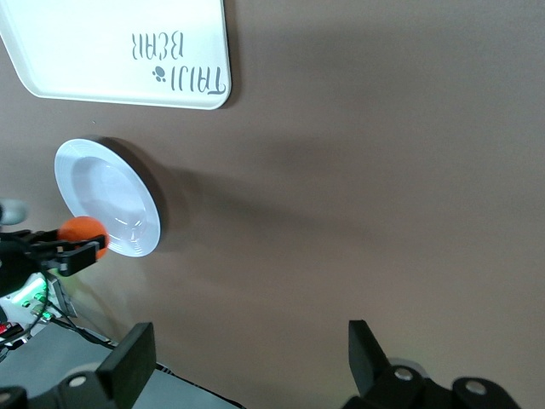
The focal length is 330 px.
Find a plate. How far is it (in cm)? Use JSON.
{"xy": [100, 187], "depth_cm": 56.7}
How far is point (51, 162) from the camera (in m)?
0.61
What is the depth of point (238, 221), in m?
0.48
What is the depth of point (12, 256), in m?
0.42
